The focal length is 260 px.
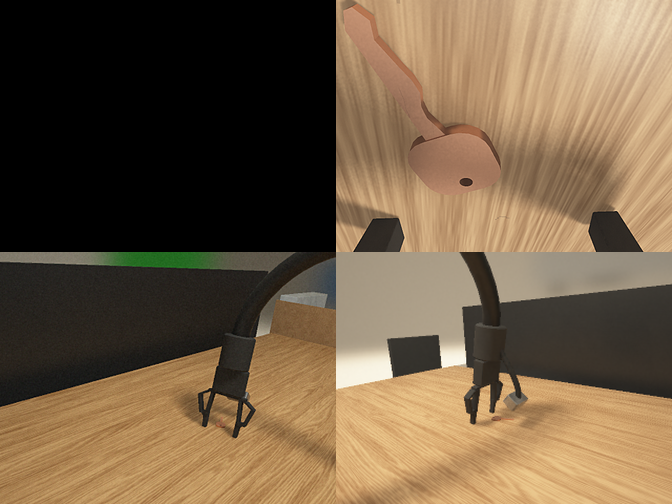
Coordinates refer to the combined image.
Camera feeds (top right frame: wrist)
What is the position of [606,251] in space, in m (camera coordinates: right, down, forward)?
(0.033, 0.041, 0.084)

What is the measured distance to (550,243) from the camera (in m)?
0.111

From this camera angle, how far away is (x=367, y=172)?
0.077 meters

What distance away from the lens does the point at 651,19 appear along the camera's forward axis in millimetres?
53

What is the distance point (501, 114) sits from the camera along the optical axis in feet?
0.217

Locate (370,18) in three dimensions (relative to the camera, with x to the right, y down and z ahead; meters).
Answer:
(-0.025, -0.020, 0.048)

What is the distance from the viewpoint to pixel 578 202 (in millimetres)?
92

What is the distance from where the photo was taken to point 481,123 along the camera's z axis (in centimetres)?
6.8

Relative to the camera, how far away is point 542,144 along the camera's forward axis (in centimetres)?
7.3

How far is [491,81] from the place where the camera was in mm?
60

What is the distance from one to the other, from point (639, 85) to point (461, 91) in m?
0.043

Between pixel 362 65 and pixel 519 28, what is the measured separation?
35mm

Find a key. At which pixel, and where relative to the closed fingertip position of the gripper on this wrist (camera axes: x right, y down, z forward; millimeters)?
(437, 142), offset (-15, -33, -30)
